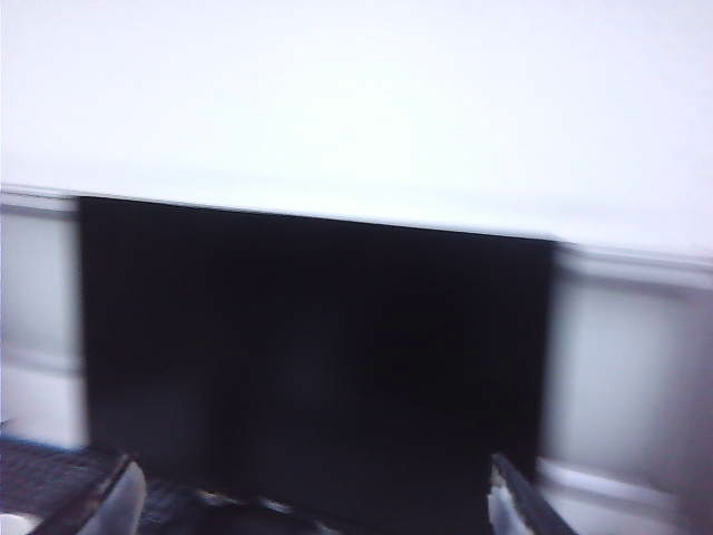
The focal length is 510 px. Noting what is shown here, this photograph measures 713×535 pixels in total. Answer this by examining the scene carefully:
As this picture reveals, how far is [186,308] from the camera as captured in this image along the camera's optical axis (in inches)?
21.80

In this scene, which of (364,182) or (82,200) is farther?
(364,182)

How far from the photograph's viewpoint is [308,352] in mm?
515

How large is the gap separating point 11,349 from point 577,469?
37.07 inches

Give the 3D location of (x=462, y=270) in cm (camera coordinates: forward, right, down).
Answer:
(45.5, 9.0, 0.4)

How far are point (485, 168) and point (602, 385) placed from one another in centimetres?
29.7

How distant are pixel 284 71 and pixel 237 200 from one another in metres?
0.188

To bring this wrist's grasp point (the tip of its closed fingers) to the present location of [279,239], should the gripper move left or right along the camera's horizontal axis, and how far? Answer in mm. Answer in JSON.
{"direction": "left", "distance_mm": 75}

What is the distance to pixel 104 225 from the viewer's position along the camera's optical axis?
0.571 meters

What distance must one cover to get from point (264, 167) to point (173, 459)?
0.391 meters

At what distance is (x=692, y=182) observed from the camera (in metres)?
0.547

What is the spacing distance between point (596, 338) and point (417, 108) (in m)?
0.353

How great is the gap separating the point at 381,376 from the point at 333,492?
14.3 centimetres

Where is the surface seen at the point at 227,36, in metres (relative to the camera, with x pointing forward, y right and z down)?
(0.698, -0.185, -0.315)

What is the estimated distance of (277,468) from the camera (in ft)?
1.805

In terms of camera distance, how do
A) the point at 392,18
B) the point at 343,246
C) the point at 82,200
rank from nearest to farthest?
the point at 343,246
the point at 82,200
the point at 392,18

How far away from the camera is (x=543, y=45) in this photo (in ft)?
1.889

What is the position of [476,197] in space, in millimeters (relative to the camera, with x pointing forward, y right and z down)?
(623, 139, -84)

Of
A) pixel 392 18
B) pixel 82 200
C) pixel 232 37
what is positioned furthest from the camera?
pixel 232 37

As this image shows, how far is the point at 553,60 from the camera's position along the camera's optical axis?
0.574 meters

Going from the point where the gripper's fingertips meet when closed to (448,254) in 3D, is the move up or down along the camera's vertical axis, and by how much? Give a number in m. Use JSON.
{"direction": "up", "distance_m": 0.047}

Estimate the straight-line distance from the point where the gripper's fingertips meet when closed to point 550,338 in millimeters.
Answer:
384

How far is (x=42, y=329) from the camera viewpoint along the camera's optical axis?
0.883 metres

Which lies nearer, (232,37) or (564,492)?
(564,492)

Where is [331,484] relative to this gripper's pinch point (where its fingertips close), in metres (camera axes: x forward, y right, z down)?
(0.436, -0.024, 0.191)

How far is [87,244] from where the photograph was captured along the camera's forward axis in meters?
0.582
